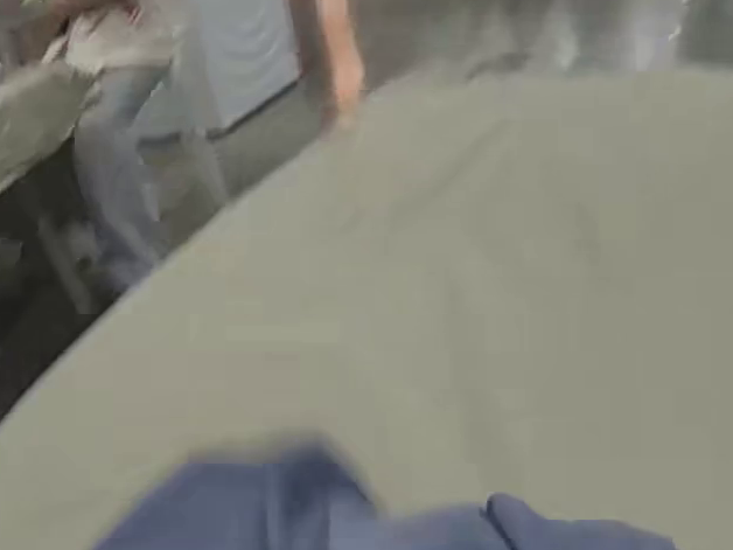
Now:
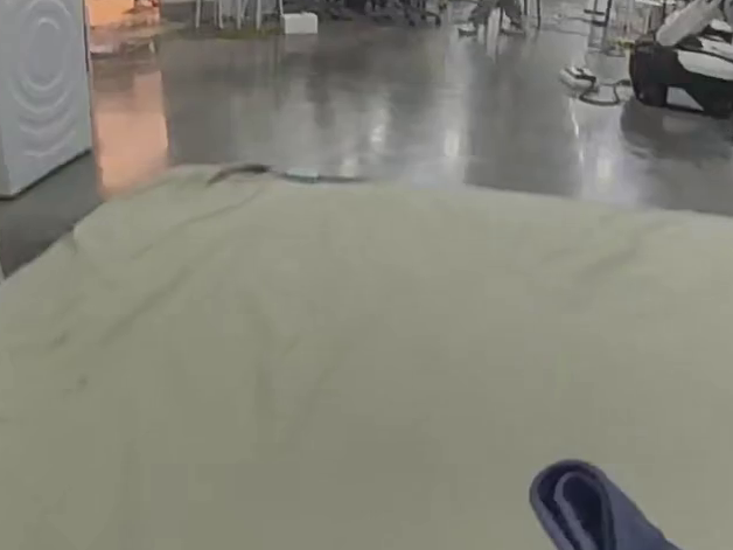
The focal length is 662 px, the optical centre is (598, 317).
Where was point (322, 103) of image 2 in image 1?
[522, 22]
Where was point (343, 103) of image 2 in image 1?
[542, 21]
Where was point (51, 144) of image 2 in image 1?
[259, 78]
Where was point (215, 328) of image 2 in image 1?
[517, 202]
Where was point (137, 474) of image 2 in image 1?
[467, 340]
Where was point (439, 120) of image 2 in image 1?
[647, 28]
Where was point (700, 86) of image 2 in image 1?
out of view
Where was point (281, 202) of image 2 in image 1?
[547, 90]
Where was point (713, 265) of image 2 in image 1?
out of view
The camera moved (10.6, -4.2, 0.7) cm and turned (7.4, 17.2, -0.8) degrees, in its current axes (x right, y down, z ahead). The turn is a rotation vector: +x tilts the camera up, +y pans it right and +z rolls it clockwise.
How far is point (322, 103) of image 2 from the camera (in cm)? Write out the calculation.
Same point in image 1: (522, 22)
Lens distortion: too large to triangulate
Depth by eye ~ 319.6 cm
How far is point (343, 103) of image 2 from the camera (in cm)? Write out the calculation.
Same point in image 1: (542, 21)
Lens distortion: too large to triangulate
Depth by eye ~ 322.0 cm
